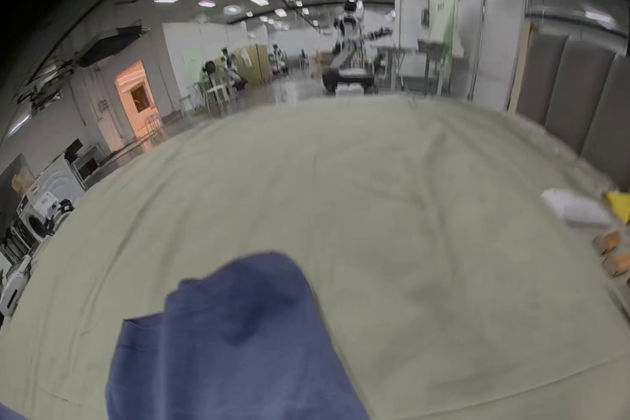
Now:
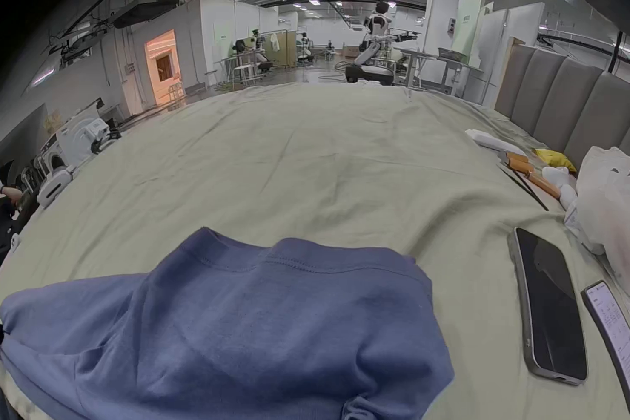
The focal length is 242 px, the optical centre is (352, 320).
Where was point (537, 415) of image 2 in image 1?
out of view
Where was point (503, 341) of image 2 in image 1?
out of view
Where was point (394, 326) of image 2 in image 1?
out of view
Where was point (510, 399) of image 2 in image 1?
out of view
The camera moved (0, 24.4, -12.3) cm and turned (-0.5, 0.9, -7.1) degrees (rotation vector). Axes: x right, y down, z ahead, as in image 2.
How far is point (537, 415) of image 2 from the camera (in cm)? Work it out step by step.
Match in image 1: out of view, so can't triangulate
Estimated depth ≈ 13.2 cm
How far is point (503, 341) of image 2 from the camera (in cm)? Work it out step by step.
Match in image 1: out of view, so can't triangulate
Estimated depth ≈ 15.7 cm
